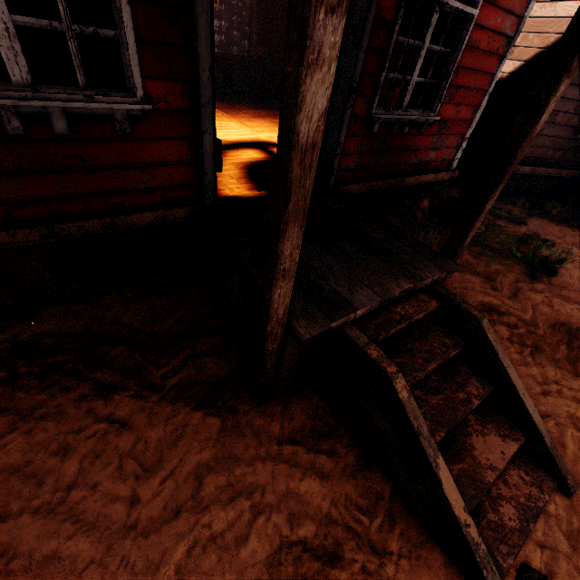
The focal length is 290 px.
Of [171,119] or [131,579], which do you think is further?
[171,119]

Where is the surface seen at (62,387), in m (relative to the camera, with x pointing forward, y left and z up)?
(2.34, 1.83, -0.79)

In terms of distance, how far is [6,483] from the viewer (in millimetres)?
1829

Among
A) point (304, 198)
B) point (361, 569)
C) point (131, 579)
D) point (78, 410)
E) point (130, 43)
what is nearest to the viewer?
point (304, 198)

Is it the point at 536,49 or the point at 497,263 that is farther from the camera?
the point at 536,49

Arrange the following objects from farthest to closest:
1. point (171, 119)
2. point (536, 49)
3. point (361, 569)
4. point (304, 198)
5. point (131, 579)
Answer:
point (536, 49)
point (171, 119)
point (361, 569)
point (131, 579)
point (304, 198)

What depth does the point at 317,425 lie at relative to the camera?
2393mm

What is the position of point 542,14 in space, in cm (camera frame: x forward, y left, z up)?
(539, -469, 513)

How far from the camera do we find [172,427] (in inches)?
87.7

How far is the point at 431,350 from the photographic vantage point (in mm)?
2406

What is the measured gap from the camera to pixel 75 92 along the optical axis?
2.02 m

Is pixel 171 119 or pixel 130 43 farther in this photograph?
pixel 171 119

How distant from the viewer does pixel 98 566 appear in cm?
161

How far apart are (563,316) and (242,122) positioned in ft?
20.9

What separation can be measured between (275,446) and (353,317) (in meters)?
1.15

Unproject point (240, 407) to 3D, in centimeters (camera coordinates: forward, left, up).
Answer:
(242, 41, -98)

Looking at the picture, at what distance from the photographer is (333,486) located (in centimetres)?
206

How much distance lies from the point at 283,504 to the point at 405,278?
1.96 m

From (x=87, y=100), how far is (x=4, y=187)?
34.6 inches

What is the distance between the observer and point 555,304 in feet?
12.5

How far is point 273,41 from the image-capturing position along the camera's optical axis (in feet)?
27.4

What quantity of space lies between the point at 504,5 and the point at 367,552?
6.12 m

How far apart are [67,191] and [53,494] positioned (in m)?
2.16
